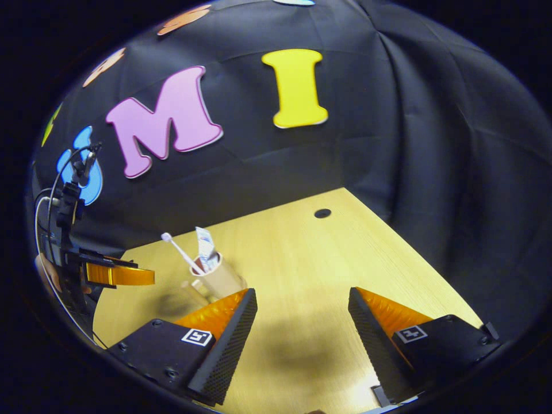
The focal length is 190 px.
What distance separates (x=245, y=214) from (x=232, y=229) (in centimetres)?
8.2

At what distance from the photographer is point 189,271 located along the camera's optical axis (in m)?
0.476

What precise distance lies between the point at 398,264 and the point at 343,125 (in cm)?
48.7

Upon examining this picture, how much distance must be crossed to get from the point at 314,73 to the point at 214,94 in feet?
0.982

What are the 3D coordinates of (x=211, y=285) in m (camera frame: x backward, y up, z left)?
(-0.320, -0.171, 0.130)

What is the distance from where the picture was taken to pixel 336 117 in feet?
1.644

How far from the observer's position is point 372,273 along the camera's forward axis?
0.995 ft

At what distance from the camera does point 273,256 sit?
0.446m

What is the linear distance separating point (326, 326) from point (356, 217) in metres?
0.348

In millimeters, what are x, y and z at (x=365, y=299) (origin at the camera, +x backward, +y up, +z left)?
(-108, -77, -63)

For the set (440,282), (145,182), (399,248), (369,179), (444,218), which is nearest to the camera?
(440,282)

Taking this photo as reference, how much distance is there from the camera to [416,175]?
47.4 centimetres

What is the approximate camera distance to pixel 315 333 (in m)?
0.227

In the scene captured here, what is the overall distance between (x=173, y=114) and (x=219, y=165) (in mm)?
243

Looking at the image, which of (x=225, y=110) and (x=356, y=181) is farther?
(x=356, y=181)

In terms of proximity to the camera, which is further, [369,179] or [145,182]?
[369,179]

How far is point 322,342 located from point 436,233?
555 mm

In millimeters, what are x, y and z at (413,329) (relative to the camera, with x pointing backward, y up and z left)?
(-53, -71, -66)

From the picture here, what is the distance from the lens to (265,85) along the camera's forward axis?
424mm

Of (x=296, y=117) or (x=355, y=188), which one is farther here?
(x=355, y=188)

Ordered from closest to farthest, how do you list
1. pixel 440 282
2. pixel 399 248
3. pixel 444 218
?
1. pixel 440 282
2. pixel 399 248
3. pixel 444 218

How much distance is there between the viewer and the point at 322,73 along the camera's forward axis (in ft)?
1.349

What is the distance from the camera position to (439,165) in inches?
15.45
